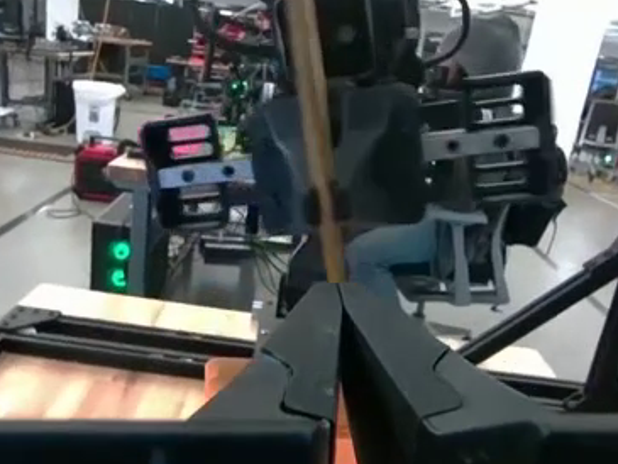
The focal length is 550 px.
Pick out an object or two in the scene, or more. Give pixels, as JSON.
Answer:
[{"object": "thin gold-toned utensil", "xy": [312, 107]}]

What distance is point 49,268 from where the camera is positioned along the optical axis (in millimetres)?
2860

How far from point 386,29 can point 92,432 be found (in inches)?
10.01

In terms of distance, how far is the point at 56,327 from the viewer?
69.5 cm

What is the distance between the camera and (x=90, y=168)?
3795 mm

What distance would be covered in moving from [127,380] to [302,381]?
24.93 inches

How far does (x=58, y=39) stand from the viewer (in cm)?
489.9

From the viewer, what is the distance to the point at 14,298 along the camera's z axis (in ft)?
8.233

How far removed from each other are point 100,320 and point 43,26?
5.110 meters

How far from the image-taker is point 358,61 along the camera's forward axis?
0.838 ft

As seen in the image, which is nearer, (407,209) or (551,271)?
(407,209)

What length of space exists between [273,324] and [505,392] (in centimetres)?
69.0

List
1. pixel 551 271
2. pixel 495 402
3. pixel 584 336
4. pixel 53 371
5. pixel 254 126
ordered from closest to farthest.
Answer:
pixel 495 402 → pixel 254 126 → pixel 53 371 → pixel 584 336 → pixel 551 271

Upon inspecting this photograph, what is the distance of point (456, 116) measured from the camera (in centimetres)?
25.1

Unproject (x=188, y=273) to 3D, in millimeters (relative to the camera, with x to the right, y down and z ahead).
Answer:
(-599, 204, 2713)

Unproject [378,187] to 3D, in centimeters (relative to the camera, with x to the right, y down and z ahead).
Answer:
(2.9, -1.9, 22.8)

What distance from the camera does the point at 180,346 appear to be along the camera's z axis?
702mm

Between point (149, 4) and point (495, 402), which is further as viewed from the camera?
point (149, 4)
